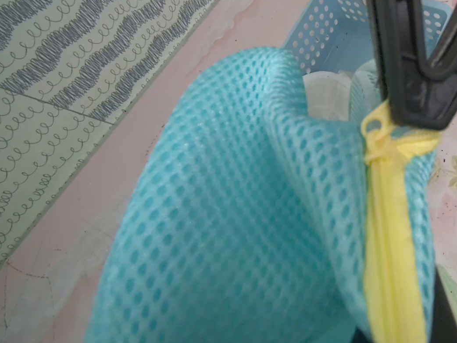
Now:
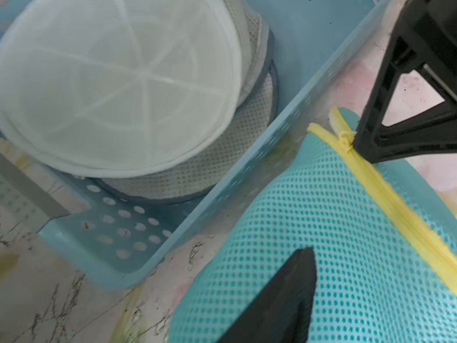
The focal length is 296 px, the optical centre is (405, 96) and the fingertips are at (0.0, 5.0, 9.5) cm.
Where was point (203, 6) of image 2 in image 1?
[339, 85]
